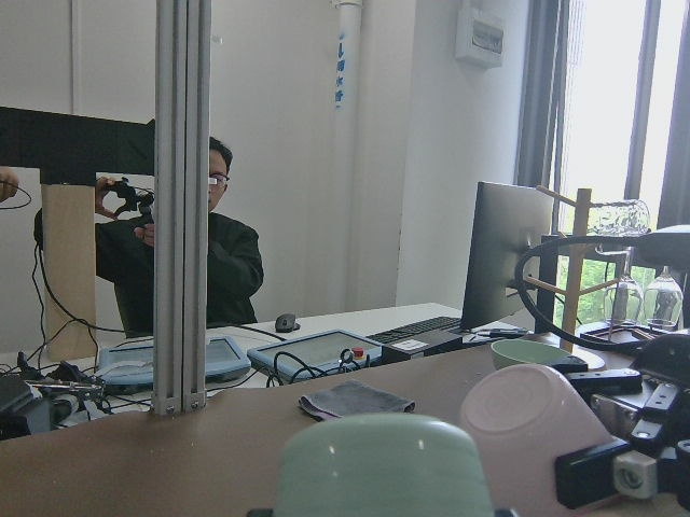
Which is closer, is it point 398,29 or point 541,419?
point 541,419

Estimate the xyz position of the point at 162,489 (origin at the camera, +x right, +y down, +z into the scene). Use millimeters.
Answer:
(-185, 230, 505)

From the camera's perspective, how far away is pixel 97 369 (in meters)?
1.026

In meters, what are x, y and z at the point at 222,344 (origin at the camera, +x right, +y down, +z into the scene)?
(-0.296, 0.200, 1.209)

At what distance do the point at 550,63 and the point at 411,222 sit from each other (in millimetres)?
1369

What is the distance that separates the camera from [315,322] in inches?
61.06

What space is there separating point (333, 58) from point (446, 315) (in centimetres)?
168.9

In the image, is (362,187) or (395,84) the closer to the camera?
(395,84)

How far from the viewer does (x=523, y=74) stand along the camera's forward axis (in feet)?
9.702

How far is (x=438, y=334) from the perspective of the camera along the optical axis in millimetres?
1266

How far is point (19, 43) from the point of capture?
204.7 cm

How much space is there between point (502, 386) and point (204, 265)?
0.477 m

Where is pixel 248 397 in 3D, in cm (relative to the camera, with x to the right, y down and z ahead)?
(-14.2, 20.0, 73.3)

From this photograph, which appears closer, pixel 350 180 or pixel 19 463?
pixel 19 463

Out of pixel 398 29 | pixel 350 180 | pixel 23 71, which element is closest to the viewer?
pixel 23 71

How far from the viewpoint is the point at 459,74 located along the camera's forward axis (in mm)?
2632

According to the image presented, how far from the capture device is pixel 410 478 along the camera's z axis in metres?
0.118

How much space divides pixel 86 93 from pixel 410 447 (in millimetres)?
2510

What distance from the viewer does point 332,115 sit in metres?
2.750

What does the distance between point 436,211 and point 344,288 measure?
2.153 ft

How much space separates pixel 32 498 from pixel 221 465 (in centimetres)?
18.0

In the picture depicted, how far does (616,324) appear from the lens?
1202mm

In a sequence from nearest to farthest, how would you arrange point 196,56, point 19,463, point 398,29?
point 19,463 < point 196,56 < point 398,29
